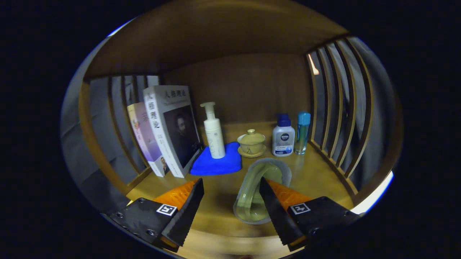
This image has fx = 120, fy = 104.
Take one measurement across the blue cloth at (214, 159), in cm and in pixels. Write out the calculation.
True size ≈ 13.0 cm
Opposite edges: (193, 163), (240, 156)
Apparent size = √((240 - 193)² + (163 - 156)²) = 48 px
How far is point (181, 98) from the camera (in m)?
0.298
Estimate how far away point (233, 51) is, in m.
0.268
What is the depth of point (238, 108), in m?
0.371
